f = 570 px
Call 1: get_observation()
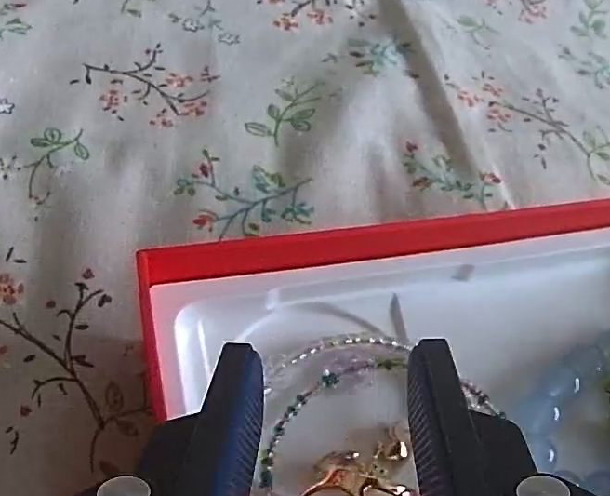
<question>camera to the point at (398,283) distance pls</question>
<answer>18.2 cm.</answer>
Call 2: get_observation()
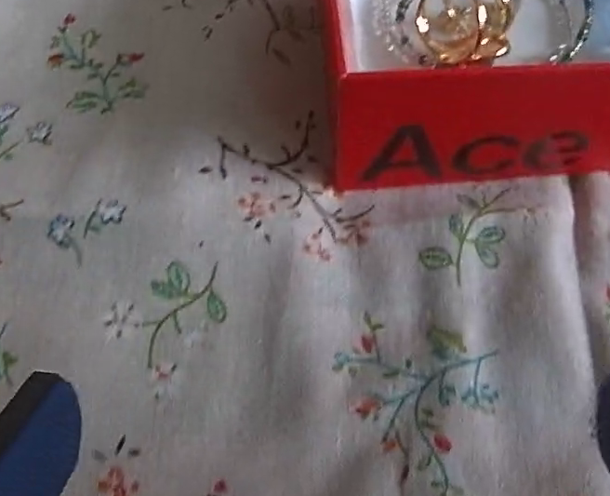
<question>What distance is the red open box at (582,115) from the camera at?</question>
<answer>18.4 cm.</answer>
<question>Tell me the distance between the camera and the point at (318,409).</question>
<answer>18.0 cm.</answer>
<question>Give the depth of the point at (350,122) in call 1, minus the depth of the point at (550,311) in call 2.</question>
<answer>6.5 cm.</answer>
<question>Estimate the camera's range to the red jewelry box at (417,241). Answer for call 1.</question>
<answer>17.5 cm.</answer>
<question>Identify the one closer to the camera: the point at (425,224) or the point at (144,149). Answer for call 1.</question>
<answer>The point at (425,224).</answer>
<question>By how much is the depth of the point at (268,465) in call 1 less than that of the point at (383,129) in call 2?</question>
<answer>2.9 cm.</answer>
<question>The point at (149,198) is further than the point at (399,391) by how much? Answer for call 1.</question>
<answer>4.9 cm.</answer>
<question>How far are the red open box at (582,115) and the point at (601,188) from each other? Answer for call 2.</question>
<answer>4.0 cm.</answer>
